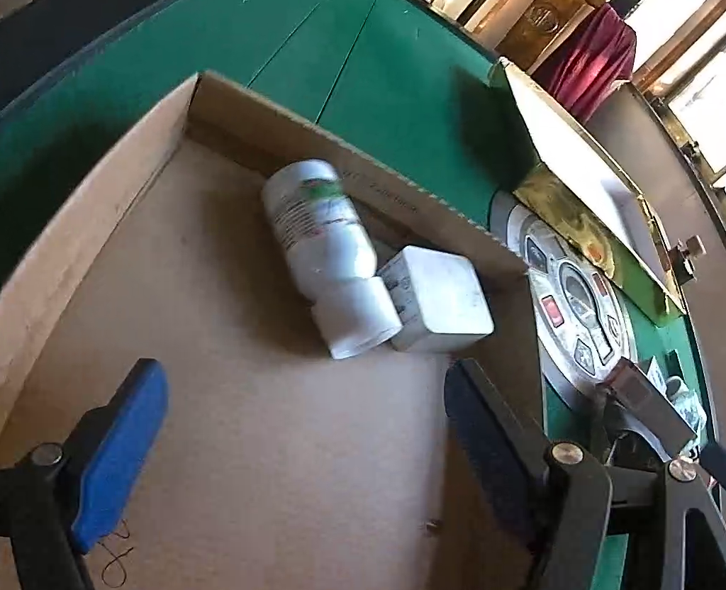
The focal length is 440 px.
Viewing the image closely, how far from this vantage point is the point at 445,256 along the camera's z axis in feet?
0.704

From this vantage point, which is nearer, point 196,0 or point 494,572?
point 494,572

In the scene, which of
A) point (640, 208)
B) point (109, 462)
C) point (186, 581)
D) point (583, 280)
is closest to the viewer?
point (109, 462)

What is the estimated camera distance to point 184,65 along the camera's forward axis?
0.209 m

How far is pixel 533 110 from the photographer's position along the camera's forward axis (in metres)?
0.488

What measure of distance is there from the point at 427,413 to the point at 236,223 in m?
0.121

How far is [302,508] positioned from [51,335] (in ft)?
0.345

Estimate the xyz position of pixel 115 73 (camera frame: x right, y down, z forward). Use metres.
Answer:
(-0.127, -0.114, 0.179)

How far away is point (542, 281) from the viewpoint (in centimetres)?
31.6

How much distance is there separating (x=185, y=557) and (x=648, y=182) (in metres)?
1.908

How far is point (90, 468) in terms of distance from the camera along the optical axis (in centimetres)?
6.5

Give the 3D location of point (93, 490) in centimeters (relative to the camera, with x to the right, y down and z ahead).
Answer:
(-4.7, 3.7, 6.3)

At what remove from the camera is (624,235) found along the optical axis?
520 millimetres

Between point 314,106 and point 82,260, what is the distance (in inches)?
7.17

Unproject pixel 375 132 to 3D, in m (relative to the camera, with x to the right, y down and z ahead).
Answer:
(0.010, -0.109, 0.280)

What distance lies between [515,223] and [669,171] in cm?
159.6

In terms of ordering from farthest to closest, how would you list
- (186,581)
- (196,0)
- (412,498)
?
1. (196,0)
2. (412,498)
3. (186,581)

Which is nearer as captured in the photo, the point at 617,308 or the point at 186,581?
the point at 186,581

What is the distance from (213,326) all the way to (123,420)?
76 mm

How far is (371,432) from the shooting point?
17.2 cm

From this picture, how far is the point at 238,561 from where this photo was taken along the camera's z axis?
0.121m

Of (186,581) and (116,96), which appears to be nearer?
(186,581)

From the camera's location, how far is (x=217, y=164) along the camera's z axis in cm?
18.8
